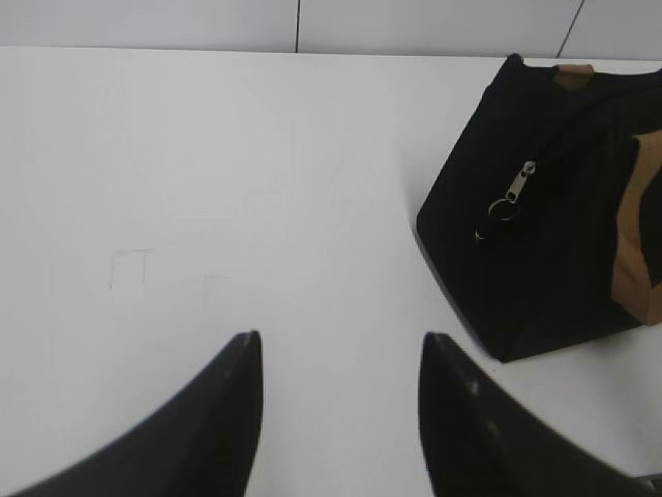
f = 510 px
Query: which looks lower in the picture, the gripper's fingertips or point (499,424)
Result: Point (499,424).
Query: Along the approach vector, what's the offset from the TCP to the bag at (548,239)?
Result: 7.6 in.
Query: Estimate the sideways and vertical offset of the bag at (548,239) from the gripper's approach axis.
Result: 5.1 in right, 1.6 in down.
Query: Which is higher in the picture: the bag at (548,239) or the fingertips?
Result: The bag at (548,239).
